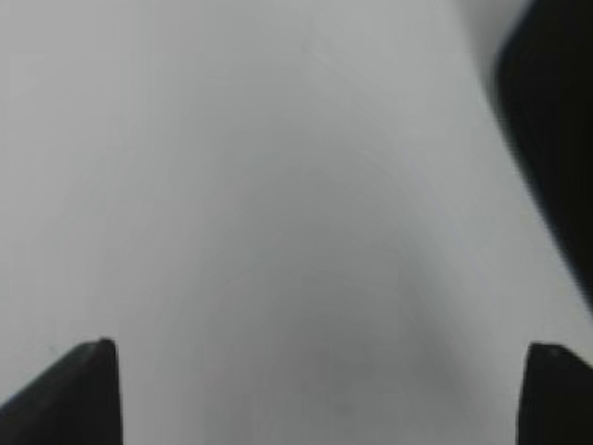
**Depth reading at the spot at pixel (330, 12)?**
The spot at pixel (330, 12) sits about 31.0 cm away.

**depth from camera for the spot at pixel (491, 85)**
29.1 cm, roughly.

**How far into the scene is the spot at pixel (376, 389), counting from the camera?**
It's 27.2 cm away.

**From the camera, how far is the spot at pixel (75, 96)?**
Its depth is about 31.8 cm.

**What's the z-distance of the spot at pixel (390, 37) from the camera?**
I'd say 30.3 cm.

**Can you tell how far the spot at pixel (362, 365) is from the camera?**
Roughly 27.4 cm from the viewpoint.

